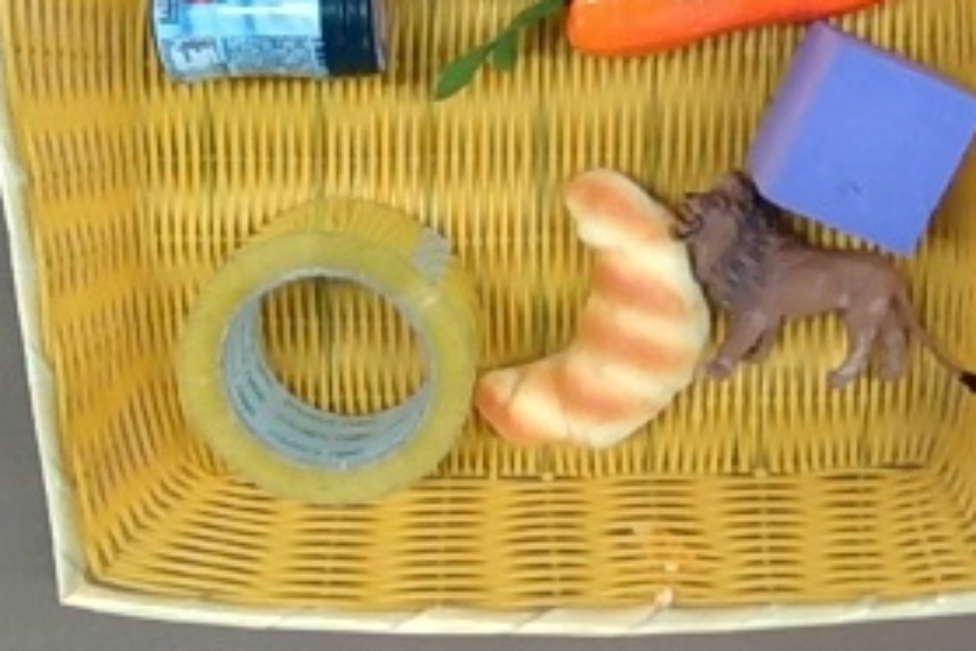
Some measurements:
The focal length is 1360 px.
Taking depth into account, the striped toy croissant seen at (592, 393) and the yellow basket seen at (785, 498) are 9.7 cm apart.
A gripper closing on the tape seen at (306, 453) needs an opening of about 11.2 cm.
The camera depth at the striped toy croissant seen at (592, 393) is 53.7 cm.
